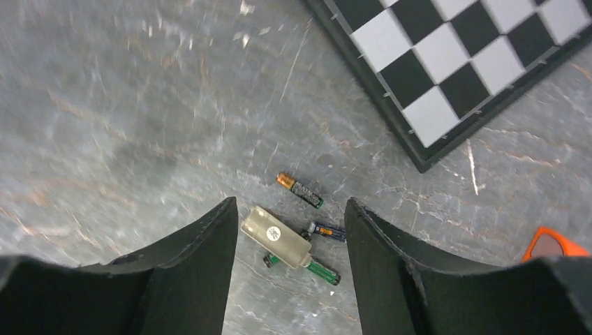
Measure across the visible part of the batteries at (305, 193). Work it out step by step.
Physical size ≈ 4.4 cm
Opposite edges: (278, 175), (322, 205)
Size in pixels = √((322 - 278)² + (205 - 175)²) = 53 px
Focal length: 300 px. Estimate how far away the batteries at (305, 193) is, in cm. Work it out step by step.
Depth = focal length × physical size / size in pixels = 300 × 4.4 / 53 = 24.9 cm
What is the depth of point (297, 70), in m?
0.24
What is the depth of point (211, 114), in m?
0.24
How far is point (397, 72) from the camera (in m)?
0.23
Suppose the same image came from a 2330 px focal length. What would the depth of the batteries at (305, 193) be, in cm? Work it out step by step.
Depth = focal length × physical size / size in pixels = 2330 × 4.4 / 53 = 193.4 cm
